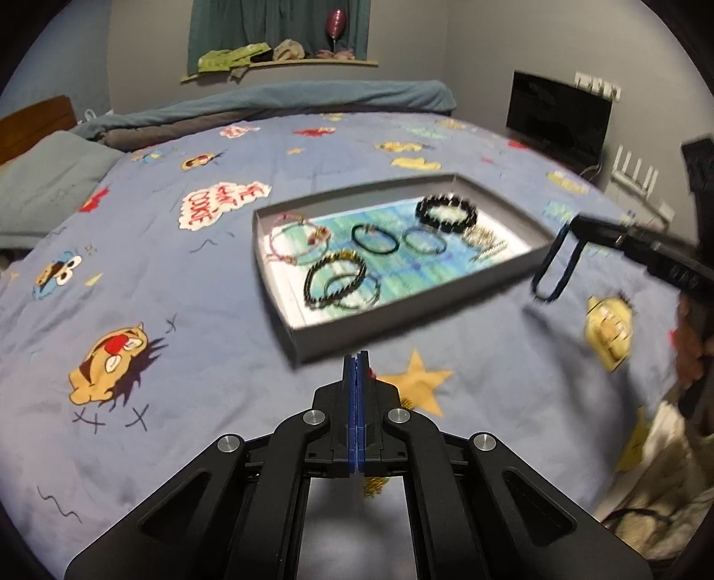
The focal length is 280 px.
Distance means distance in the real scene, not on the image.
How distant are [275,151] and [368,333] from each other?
0.56m

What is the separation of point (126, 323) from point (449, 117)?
4.635ft

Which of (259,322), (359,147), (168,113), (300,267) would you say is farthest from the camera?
(168,113)

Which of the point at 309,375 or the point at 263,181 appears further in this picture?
the point at 263,181

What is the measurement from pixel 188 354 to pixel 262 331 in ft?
0.21

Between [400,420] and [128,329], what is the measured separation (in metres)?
0.26

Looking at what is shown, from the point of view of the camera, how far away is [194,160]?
1.790 feet

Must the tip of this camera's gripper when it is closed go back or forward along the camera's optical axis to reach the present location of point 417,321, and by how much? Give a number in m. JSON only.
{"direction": "forward", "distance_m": 0.077}

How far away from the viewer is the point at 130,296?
0.22 metres

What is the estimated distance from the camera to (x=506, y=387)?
0.568 ft

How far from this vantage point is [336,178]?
42.3 centimetres

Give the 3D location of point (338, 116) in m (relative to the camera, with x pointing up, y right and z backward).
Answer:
(0.699, -0.073, -0.915)

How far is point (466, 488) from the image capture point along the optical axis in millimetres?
60

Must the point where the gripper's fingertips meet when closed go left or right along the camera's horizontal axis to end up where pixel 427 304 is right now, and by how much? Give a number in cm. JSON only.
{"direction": "right", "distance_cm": 5.2}

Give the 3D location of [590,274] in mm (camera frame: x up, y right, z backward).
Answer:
(25, 290, -250)

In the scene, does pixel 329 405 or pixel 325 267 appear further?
pixel 325 267

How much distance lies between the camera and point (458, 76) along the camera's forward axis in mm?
1726

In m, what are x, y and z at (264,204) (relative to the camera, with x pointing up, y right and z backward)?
(0.127, -0.130, -0.357)

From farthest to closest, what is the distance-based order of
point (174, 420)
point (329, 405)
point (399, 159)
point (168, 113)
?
1. point (168, 113)
2. point (399, 159)
3. point (174, 420)
4. point (329, 405)

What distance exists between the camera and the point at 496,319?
21.2 centimetres

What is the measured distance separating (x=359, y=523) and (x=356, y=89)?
1.37 m

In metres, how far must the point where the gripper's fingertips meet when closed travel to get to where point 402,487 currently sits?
0.08

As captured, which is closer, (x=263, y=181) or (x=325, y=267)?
(x=325, y=267)

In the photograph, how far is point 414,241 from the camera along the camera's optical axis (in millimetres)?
292

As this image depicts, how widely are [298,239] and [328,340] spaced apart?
152mm

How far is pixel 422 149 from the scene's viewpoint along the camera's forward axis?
583 millimetres

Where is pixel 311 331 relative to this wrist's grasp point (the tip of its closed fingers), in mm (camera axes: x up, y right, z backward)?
(12, -28, -36)
